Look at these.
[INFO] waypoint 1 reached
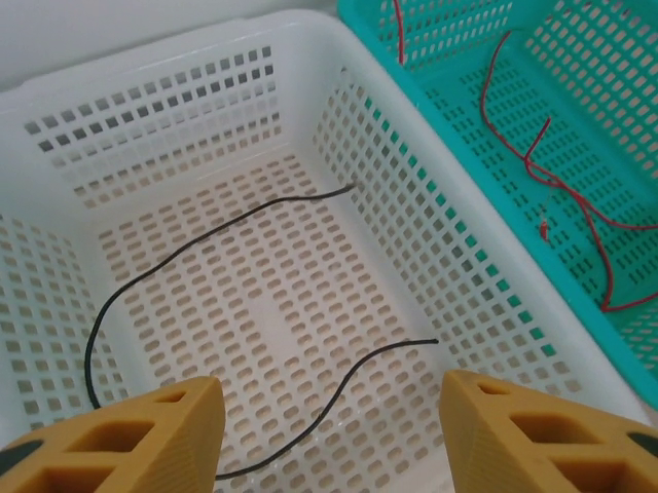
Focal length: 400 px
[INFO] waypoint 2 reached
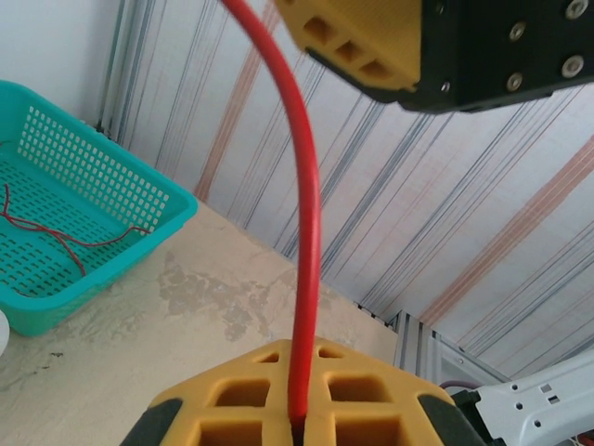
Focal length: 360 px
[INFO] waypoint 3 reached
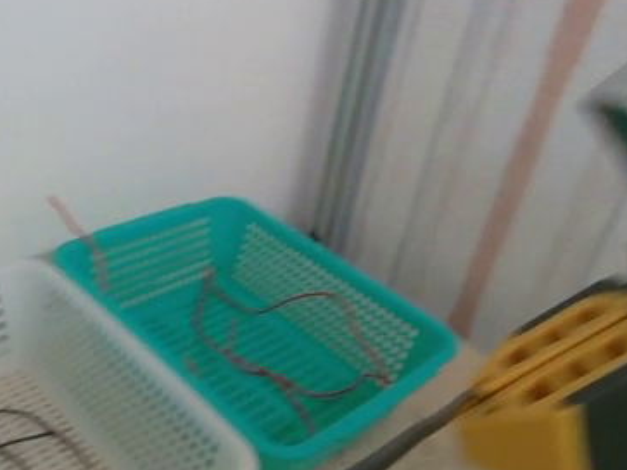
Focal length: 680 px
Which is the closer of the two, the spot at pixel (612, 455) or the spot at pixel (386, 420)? the spot at pixel (612, 455)
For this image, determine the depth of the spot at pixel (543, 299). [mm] 843 mm
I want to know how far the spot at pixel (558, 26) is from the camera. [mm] 757 mm
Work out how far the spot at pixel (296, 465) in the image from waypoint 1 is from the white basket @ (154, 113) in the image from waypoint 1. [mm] 255 mm
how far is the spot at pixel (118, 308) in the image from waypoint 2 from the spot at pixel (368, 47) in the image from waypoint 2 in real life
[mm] 442 mm
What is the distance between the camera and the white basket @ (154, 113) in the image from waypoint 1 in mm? 276 mm
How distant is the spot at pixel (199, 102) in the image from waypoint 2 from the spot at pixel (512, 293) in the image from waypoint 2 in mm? 668 mm
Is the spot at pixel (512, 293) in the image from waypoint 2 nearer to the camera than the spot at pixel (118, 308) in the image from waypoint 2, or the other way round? the spot at pixel (118, 308) in the image from waypoint 2
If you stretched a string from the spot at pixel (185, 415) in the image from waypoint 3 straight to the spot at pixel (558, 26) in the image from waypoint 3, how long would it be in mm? 565 mm
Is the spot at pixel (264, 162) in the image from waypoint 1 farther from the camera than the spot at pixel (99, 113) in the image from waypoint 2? no
